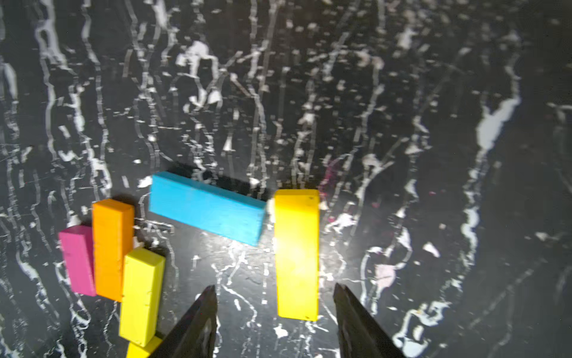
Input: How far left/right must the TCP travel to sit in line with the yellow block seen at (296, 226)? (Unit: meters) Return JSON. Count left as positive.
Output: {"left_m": -0.012}
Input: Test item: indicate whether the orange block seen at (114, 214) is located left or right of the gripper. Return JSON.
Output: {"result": "left"}
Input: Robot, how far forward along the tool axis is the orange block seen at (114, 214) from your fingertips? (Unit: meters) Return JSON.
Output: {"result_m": 0.074}
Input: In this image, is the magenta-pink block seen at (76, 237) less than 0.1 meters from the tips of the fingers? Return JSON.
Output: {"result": false}
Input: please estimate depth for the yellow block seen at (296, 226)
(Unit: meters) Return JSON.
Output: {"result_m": 0.134}
